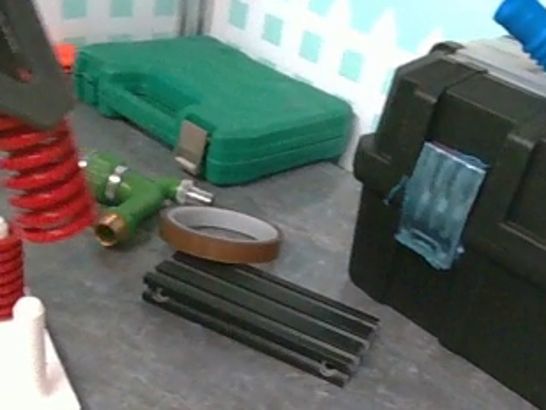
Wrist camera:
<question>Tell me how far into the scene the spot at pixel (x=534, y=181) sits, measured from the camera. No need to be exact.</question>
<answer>Approximately 39 cm</answer>
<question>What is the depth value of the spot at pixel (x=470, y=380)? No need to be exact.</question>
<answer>Approximately 44 cm</answer>
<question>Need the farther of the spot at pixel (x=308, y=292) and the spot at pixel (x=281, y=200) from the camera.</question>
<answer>The spot at pixel (x=281, y=200)</answer>
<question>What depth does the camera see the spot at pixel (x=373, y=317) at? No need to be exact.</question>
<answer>Approximately 46 cm</answer>
